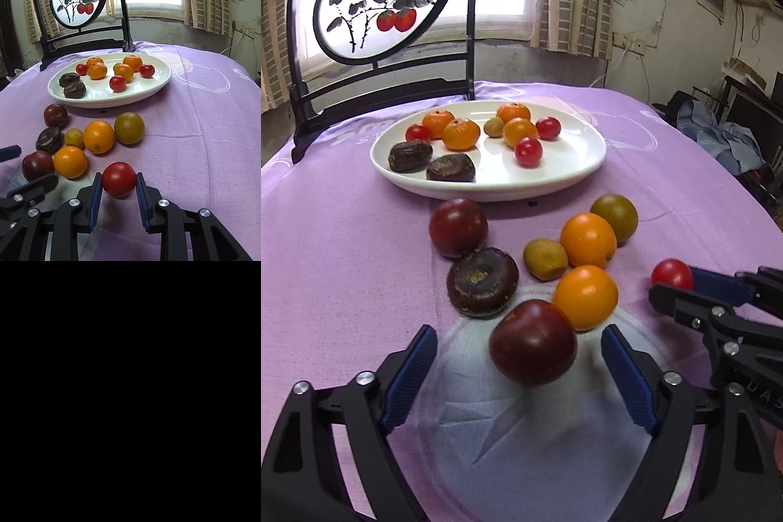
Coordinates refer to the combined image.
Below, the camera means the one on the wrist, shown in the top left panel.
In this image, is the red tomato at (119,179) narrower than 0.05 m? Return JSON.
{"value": true}
